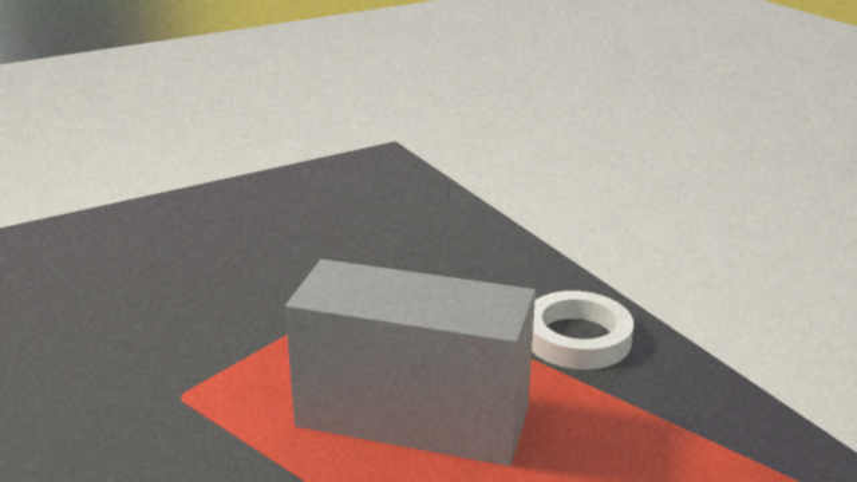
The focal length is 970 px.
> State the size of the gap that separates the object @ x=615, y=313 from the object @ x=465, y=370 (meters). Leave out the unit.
0.078
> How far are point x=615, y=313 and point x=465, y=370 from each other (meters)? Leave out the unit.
0.264
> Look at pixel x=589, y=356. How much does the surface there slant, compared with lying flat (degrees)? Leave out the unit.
90
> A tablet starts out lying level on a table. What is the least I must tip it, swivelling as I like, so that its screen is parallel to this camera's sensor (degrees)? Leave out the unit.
62
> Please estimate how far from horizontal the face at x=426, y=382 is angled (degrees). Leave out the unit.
90
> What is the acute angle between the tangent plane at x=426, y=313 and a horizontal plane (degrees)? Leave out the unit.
0
